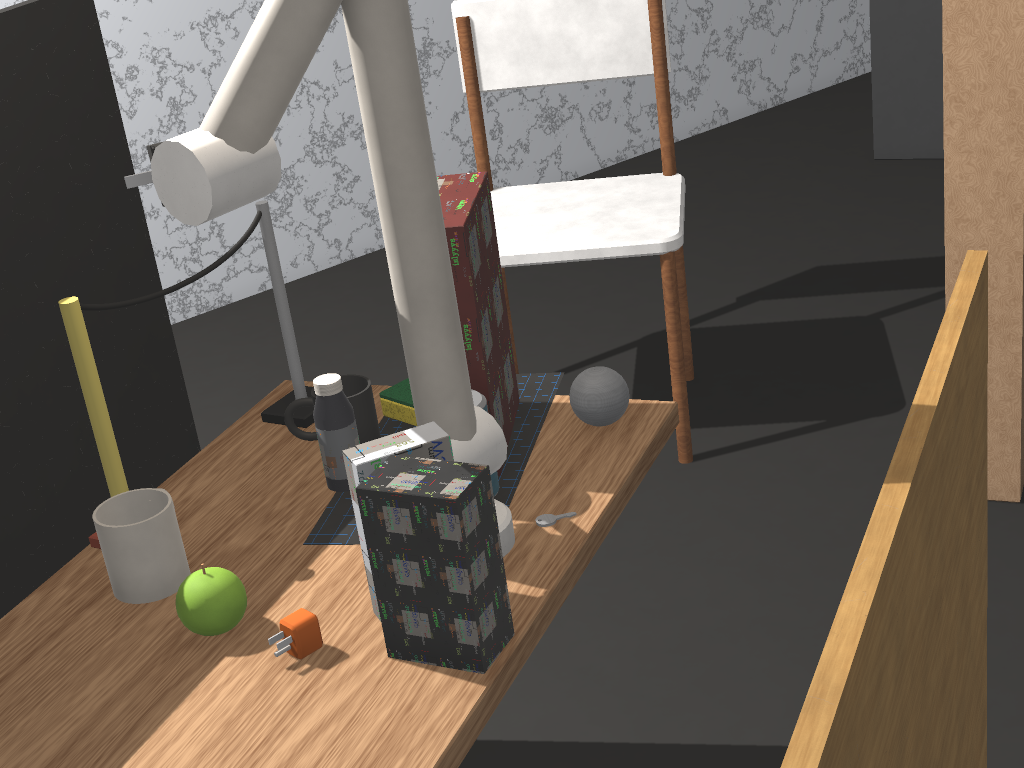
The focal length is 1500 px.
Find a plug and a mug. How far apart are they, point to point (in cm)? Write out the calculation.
Plug: pixel (298, 634), depth: about 133.5 cm
Mug: pixel (143, 546), depth: about 145.1 cm
Gap in the image plane: about 17.9 cm
Depth gap = 145.1 - 133.5 = 11.6 cm
Straight-line distance = sqrt(gap in the image plane^2 + depth gap^2) = sqrt(17.9^2 + 11.6^2) = 21.3 cm
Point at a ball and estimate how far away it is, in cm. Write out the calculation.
Location: (599, 396)
Opposite edges: (569, 396), (628, 396)
Span in pixels = 628 - 569 = 59 px
Actual span: about 6.6 cm
Distance = focal length * actual span / span in pixels = 1500 * 6.6 / 59 = 167.8 cm
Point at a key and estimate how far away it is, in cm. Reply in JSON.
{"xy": [551, 519], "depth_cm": 151.6}
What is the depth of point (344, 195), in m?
4.202
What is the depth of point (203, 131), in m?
1.234
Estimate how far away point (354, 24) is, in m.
1.262
